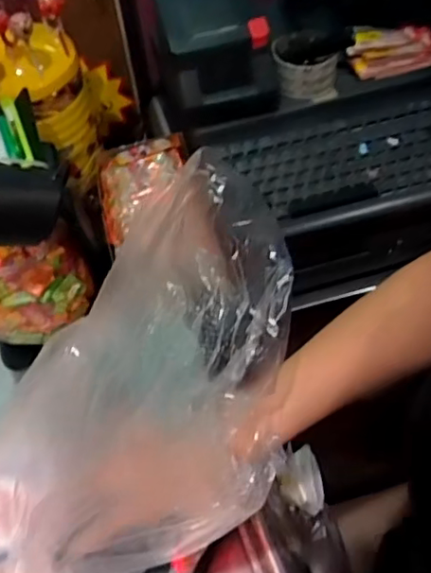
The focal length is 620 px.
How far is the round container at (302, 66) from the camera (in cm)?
77.4
